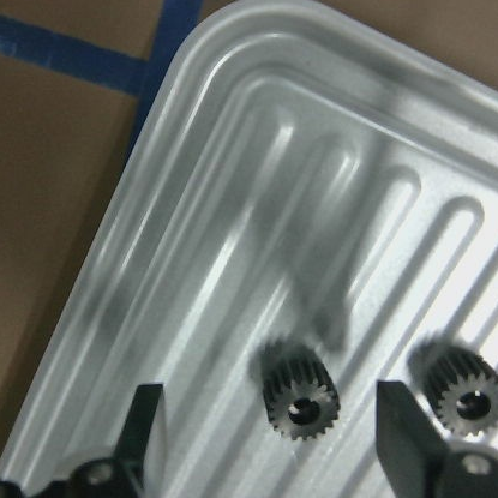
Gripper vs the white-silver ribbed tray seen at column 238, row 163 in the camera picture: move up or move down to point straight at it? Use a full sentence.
Per the wrist feed, pointing the jaws at the white-silver ribbed tray seen at column 238, row 163 needs a move up.

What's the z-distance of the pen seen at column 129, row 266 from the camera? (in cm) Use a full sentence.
There isn't a pen in this view.

